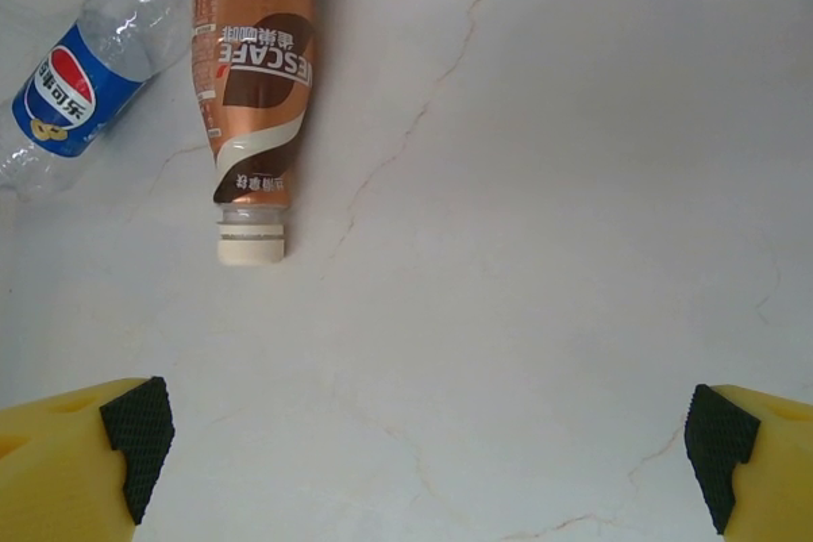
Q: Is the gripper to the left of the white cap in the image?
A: no
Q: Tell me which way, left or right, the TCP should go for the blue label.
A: Confirmed: left.
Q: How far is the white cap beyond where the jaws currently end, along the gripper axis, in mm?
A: 152 mm along the approach axis.
